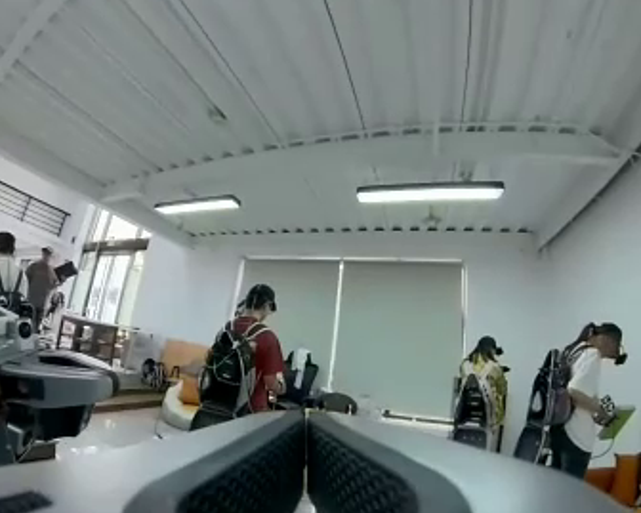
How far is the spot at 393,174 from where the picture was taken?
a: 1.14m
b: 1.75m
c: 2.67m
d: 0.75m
c
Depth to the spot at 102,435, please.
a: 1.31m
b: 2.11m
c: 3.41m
b
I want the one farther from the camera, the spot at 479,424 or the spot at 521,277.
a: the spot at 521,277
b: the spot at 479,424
a
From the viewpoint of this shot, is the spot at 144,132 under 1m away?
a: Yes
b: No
b
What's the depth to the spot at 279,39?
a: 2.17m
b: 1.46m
b
